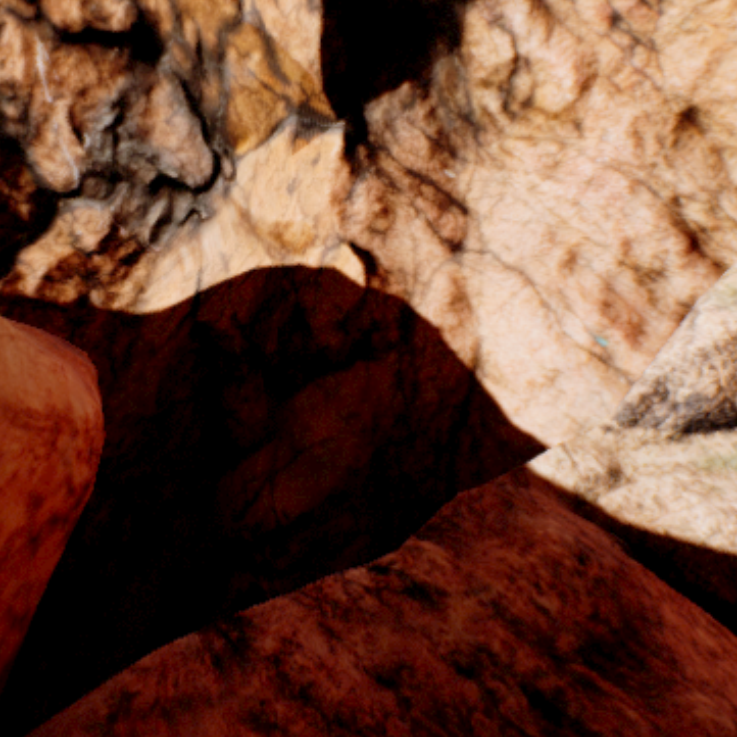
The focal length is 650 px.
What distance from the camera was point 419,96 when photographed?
12.5 meters

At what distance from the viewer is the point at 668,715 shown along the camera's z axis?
537 centimetres

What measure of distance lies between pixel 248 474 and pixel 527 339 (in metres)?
4.84

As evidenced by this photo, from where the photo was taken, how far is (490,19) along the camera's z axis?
12.2 metres

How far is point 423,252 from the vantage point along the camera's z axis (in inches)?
449

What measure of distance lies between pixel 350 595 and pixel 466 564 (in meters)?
1.15

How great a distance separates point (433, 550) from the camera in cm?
681

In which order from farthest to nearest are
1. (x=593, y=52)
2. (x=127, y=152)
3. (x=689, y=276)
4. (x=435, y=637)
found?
(x=127, y=152)
(x=593, y=52)
(x=689, y=276)
(x=435, y=637)

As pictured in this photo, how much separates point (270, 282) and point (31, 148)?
735cm

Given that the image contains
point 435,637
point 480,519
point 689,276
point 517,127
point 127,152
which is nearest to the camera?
point 435,637

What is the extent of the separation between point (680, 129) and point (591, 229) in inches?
93.5

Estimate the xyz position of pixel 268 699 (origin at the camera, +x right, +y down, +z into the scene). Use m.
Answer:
(-0.87, 2.65, 5.73)

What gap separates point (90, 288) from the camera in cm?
1333

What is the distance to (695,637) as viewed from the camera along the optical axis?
6.53 meters

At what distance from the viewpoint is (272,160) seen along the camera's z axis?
40.8 feet

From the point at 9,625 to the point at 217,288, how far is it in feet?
25.3

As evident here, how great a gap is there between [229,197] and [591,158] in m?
7.04

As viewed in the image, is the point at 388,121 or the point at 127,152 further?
the point at 127,152

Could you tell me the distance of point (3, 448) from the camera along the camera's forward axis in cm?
519

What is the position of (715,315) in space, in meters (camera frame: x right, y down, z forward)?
(3.97, -0.71, 8.46)

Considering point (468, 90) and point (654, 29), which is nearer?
point (654, 29)

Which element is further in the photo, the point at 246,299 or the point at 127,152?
the point at 127,152

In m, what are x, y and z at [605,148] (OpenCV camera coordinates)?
(3.87, -3.75, 11.30)
